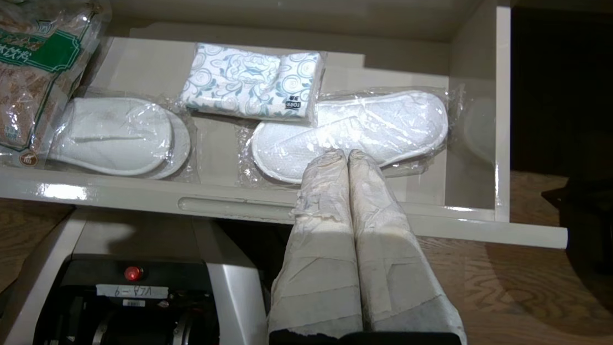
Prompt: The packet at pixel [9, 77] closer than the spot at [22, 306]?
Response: Yes.

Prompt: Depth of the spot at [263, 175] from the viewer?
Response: Estimated at 50.9 cm.

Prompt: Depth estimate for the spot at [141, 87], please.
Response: Looks like 54.6 cm.

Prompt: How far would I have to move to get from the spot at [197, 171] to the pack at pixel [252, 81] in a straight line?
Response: About 15.3 cm apart.

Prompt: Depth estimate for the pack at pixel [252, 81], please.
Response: Looks like 50.4 cm.

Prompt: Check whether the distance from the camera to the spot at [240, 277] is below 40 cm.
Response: No.

